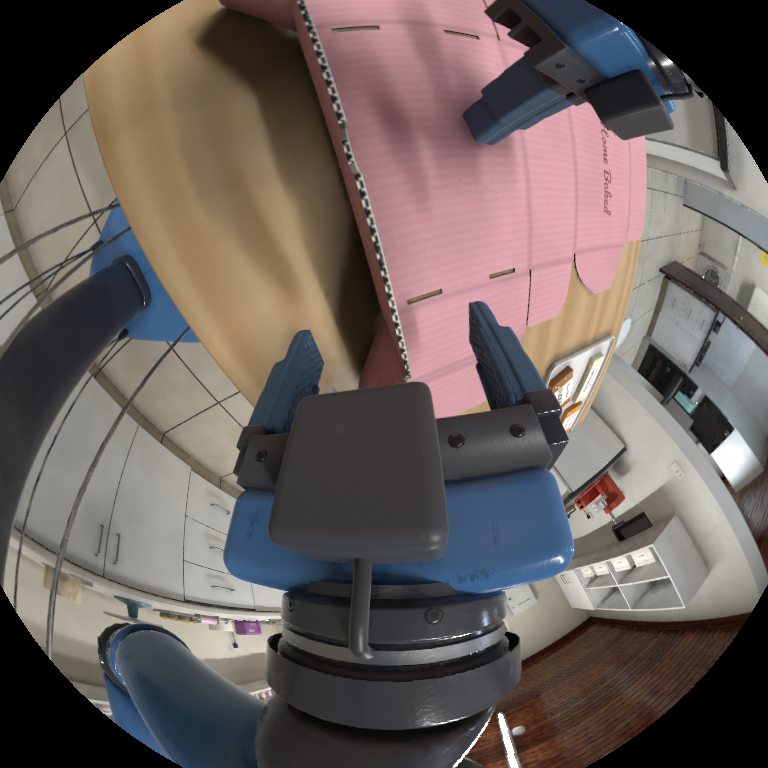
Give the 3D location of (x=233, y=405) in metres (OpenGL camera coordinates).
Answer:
(-0.723, -0.103, -1.109)

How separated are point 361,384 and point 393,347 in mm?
69

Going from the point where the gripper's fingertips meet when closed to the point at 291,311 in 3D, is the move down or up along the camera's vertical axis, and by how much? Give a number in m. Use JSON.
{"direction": "up", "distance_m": 0.022}

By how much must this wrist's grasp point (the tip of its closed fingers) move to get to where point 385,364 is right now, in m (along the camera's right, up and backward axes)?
(-0.003, -0.017, -0.023)

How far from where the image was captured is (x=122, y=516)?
55.1cm

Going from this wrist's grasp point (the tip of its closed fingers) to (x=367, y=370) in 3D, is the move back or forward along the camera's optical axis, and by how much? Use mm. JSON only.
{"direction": "forward", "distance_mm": 61}

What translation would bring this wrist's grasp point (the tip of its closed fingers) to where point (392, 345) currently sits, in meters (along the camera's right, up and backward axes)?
(0.001, -0.005, -0.015)

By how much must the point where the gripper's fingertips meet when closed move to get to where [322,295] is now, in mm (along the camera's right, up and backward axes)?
(-48, 33, -22)

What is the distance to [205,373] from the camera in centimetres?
95.7

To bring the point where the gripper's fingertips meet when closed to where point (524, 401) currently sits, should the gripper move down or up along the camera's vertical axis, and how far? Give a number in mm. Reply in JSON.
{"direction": "down", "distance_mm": 37}

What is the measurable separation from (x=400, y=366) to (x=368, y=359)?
68mm

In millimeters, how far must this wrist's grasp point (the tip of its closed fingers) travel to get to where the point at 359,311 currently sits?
52

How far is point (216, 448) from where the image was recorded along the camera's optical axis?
4.058 feet

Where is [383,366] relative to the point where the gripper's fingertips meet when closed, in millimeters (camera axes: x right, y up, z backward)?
(-5, -19, -26)

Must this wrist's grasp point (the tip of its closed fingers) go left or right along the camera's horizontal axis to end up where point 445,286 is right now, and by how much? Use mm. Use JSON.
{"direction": "right", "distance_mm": 46}

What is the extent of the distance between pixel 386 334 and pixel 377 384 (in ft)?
0.120

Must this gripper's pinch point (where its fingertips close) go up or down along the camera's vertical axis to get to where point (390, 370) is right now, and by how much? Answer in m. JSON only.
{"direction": "down", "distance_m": 0.022}

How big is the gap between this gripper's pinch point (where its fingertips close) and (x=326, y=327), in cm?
6.3

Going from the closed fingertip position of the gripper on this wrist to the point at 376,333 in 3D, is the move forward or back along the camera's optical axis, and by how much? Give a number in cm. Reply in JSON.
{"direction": "forward", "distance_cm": 5.2}

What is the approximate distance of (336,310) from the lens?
0.617 feet
